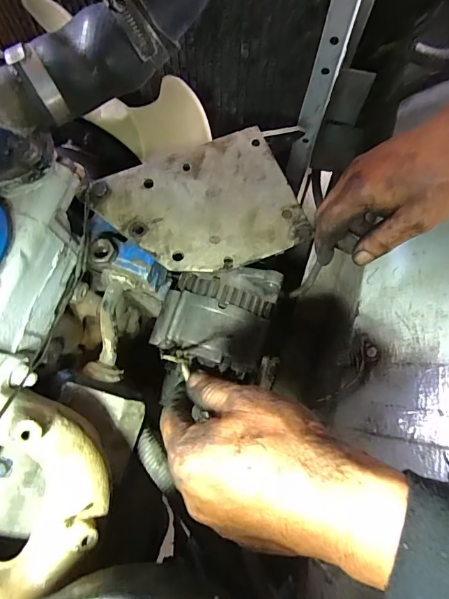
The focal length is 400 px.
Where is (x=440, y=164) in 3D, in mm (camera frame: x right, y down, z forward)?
(159, -101, 293)

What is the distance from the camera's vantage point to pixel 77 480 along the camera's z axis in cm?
32.0

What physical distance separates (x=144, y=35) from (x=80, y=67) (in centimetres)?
4.9

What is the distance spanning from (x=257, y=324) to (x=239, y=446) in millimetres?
237

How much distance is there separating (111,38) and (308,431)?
273 millimetres

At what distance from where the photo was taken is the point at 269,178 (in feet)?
1.316

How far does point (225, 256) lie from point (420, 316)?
0.624 ft

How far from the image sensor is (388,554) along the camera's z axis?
0.188 m

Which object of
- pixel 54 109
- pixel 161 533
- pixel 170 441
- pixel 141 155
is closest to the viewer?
pixel 170 441

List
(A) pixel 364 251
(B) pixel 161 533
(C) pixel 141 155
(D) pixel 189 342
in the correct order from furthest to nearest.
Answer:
(B) pixel 161 533 → (C) pixel 141 155 → (D) pixel 189 342 → (A) pixel 364 251

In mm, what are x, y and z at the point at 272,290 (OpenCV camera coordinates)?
(55, -13, 463)

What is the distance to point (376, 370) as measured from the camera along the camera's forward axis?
1.279 ft

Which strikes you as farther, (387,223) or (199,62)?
(199,62)

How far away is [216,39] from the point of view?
0.431m

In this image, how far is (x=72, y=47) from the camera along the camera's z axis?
0.263m

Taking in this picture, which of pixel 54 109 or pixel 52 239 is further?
pixel 52 239

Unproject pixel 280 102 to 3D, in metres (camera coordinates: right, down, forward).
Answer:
(0.068, -0.244, 0.480)

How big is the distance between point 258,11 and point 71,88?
0.770 feet

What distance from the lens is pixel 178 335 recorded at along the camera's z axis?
442 mm

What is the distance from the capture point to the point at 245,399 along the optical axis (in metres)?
0.243

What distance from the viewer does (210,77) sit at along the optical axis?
1.571ft

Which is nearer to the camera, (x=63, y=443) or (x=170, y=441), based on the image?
(x=170, y=441)

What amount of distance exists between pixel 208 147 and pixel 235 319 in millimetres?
184
